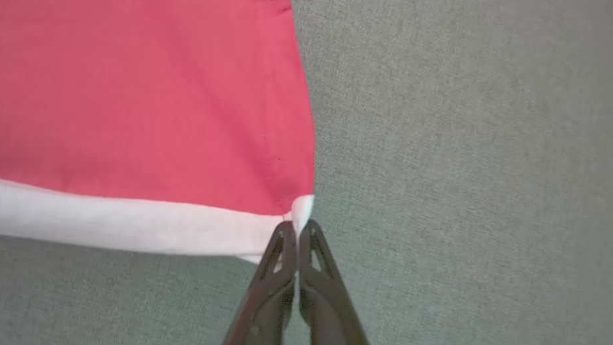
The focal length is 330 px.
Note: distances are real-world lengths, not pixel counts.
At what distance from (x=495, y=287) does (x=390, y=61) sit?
0.505ft

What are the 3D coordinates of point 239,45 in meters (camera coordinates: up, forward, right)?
(0.067, 0.178, -0.035)

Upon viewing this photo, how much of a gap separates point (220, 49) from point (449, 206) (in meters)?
0.159

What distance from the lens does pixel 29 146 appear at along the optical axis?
14.0 cm

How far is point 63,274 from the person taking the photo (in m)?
0.147

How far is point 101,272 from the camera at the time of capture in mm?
151

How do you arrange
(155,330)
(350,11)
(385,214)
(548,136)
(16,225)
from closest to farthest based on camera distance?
(16,225) → (155,330) → (385,214) → (350,11) → (548,136)

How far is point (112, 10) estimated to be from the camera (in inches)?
6.62

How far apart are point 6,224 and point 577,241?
0.329 m

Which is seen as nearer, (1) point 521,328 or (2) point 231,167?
(2) point 231,167

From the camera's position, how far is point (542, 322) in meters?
0.201

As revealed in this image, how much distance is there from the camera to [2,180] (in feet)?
0.438

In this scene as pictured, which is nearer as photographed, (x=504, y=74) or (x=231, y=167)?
(x=231, y=167)

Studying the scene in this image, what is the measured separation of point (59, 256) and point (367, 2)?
0.228m

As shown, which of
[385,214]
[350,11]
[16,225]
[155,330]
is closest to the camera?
[16,225]

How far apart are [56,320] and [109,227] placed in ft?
0.200

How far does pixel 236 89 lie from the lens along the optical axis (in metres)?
0.168

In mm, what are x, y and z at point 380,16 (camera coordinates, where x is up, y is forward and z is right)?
(99, 218, 47)

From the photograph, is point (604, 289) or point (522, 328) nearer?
point (522, 328)

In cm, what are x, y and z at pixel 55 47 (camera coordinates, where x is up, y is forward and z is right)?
(6.2, 15.7, -12.3)

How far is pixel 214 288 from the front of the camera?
0.525 ft

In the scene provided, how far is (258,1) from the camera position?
0.622 feet

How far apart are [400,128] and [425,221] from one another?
0.058m
